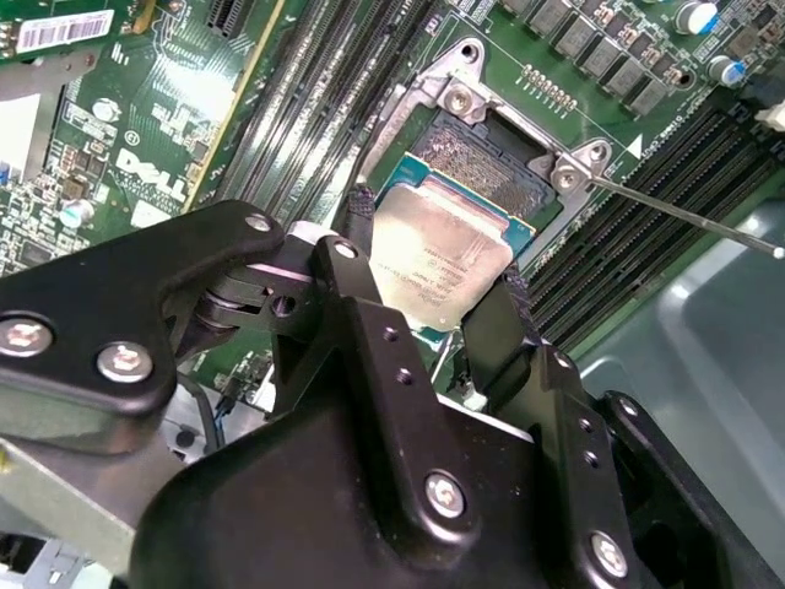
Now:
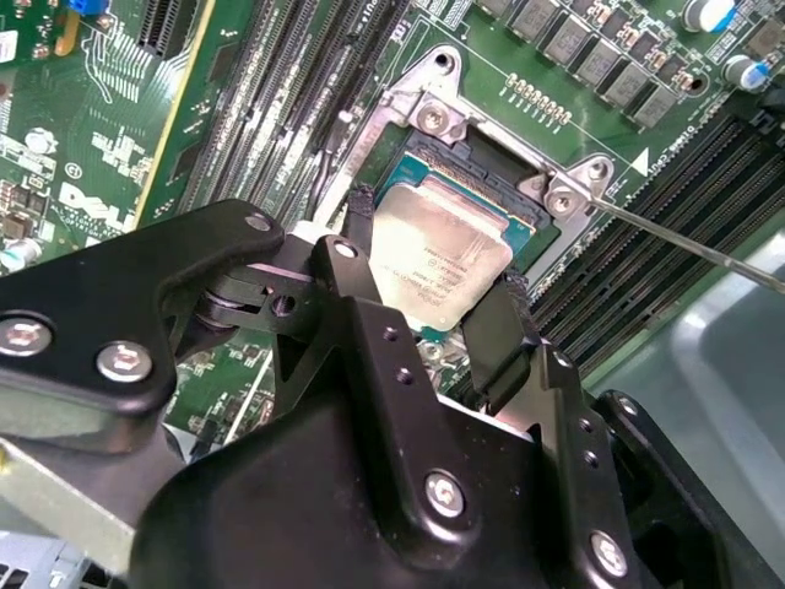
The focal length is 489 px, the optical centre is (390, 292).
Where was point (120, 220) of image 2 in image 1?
[170, 185]
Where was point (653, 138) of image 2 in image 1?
[646, 125]
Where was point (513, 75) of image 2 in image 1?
[528, 66]
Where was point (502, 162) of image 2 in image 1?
[515, 142]
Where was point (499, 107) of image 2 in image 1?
[515, 93]
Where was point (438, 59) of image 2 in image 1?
[464, 49]
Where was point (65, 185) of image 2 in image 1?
[123, 151]
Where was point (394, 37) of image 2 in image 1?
[427, 29]
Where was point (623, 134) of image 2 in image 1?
[621, 121]
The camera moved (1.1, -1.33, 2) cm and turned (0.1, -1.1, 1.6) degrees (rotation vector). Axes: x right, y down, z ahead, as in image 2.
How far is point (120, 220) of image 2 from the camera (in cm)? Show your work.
In image 1: (170, 185)
Lens distortion: small
With the camera's turn undone = (170, 185) rotated by (-0.1, 1.1, -1.6) degrees = (178, 193)
Parallax in x = 178 − 120 = 58 px
Pixels from centre = 178 − 390 = -212 px
Depth = (focal length × move right − pixels from centre × move ahead) ÷ parallax = (489 × 1.1 − (-212) × 2) ÷ 58 = (537.9 − (-424)) ÷ 58 = 961.9 ÷ 58 = 16.6 cm
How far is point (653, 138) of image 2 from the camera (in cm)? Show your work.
In image 1: (646, 125)
Lens distortion: small
With the camera's turn undone = (646, 125) rotated by (-0.1, 1.1, -1.6) degrees = (653, 117)
Parallax in y = 117 − 138 = -21 px
Pixels from centre = 117 − 292 = -175 px
Depth = (focal length × move down − pixels from centre × move ahead) ÷ parallax = (489 × (-1.33) − (-175) × 2) ÷ (-21) = (-650.37 − (-350)) ÷ (-21) = -300.37 ÷ (-21) = 14.3 cm
